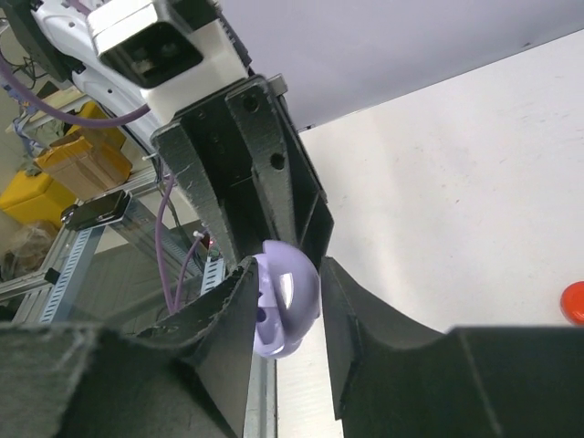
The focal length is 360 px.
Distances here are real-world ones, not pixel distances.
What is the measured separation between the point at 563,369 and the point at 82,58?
0.467 meters

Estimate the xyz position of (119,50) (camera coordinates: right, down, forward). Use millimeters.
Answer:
(-81, -80, 165)

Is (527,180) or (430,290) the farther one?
(527,180)

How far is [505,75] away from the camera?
0.602 meters

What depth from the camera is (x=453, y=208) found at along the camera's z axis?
477 millimetres

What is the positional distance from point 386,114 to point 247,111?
535 millimetres

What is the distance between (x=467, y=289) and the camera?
0.402 metres

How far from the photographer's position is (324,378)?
402 millimetres

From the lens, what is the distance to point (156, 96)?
0.202 metres

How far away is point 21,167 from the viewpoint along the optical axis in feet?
7.922

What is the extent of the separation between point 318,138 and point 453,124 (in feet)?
0.797

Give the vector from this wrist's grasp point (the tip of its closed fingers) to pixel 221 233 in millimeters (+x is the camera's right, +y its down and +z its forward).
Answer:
(-37, -11, 40)

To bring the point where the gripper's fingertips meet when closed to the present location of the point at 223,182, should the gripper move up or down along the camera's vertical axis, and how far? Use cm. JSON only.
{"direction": "up", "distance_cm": 4.1}

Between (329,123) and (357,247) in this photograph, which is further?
(329,123)

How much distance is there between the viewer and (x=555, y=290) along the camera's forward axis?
1.203 ft

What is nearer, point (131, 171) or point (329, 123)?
point (329, 123)

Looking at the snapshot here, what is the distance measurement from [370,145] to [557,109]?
0.902 feet

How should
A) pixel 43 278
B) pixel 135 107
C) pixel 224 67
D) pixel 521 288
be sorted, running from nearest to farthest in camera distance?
pixel 224 67
pixel 521 288
pixel 135 107
pixel 43 278

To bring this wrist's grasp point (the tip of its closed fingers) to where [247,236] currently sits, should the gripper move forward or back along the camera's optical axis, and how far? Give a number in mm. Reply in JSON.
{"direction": "forward", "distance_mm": 59}

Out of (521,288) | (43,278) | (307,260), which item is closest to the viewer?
(307,260)

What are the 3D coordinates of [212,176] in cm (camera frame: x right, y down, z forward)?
(-4.6, -2.5, 19.9)

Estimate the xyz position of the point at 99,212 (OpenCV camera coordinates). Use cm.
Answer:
(-44.0, -2.1, 80.3)

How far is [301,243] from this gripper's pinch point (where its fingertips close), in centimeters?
3.9

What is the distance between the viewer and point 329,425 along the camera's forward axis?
369mm

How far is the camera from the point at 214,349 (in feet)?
0.218

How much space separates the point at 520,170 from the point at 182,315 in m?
0.519

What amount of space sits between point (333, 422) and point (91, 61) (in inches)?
18.06
